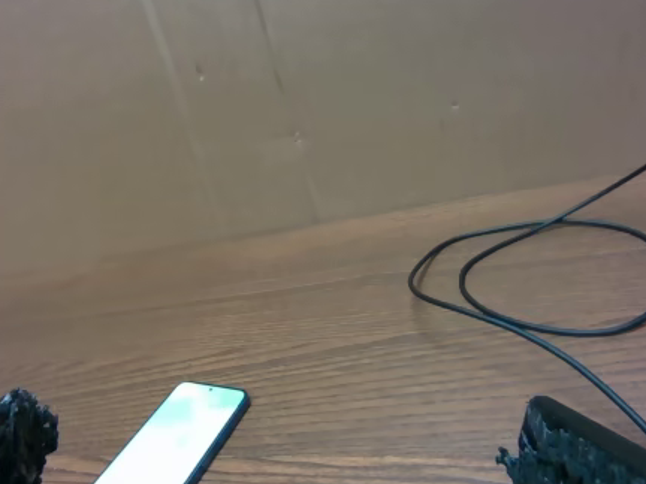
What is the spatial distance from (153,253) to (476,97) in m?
0.50

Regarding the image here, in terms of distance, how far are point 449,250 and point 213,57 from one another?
1.196ft

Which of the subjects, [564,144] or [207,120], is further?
[207,120]

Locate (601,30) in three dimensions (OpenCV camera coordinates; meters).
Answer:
(0.280, -0.214, 0.507)

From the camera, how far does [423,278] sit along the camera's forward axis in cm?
47.8

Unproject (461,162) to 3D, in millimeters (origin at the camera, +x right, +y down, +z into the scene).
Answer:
(163, -95, 590)

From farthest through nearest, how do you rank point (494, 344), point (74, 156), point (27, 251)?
1. point (27, 251)
2. point (74, 156)
3. point (494, 344)

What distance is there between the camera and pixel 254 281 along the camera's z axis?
0.56m

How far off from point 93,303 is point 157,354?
20.2 centimetres

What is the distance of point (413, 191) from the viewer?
61.6cm

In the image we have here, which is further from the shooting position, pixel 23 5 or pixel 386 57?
pixel 23 5

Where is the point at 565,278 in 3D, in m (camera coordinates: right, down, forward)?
(0.203, 0.031, 0.423)

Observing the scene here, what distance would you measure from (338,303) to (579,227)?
0.801ft

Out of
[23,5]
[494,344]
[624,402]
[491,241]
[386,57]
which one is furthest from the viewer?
[23,5]

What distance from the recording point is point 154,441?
356 millimetres

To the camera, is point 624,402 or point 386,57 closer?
point 624,402

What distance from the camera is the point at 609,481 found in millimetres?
73

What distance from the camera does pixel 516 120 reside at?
558 millimetres

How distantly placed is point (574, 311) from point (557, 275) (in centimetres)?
5.2

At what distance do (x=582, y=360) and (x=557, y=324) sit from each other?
1.61 inches

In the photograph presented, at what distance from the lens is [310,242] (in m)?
0.62

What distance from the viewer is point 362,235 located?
59.6cm

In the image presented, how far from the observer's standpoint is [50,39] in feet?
2.02
